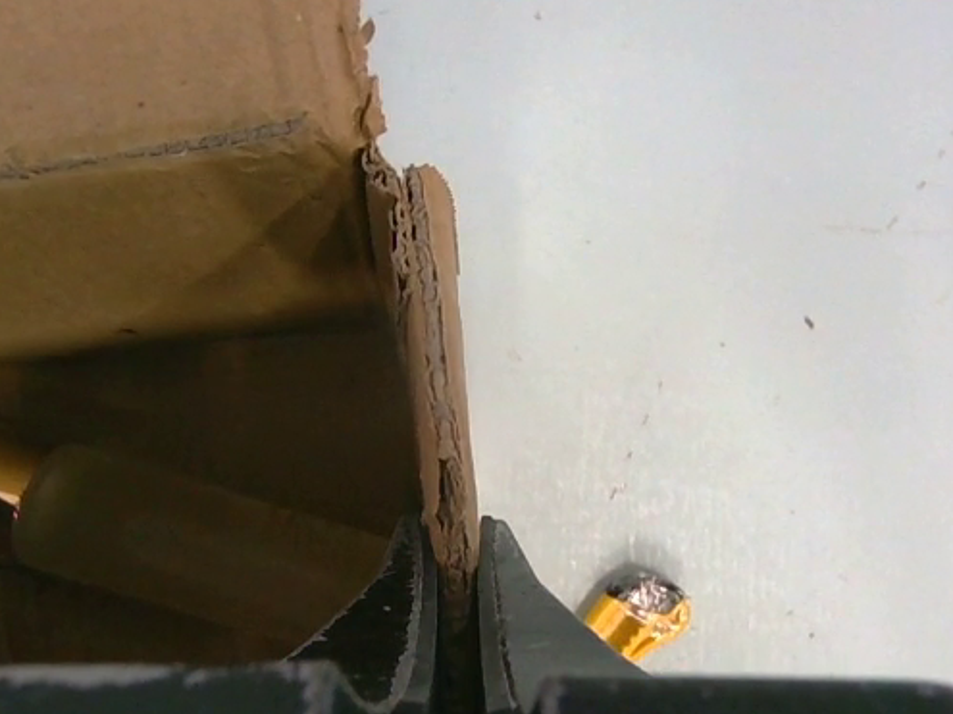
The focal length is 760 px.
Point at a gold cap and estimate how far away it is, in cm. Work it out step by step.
Pixel: (642, 612)
Endpoints: (606, 579), (669, 641)
Size in pixels = sqrt((669 - 606)**2 + (641 - 579)**2) = 88 px
True size ~ 3.4 cm
Depth = focal length * true size / size in pixels = 760 * 3.4 / 88 = 29.4 cm
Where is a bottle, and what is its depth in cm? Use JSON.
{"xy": [103, 520], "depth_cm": 19.9}
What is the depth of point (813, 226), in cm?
30.1
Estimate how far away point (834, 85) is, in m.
0.300
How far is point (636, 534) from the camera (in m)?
0.300
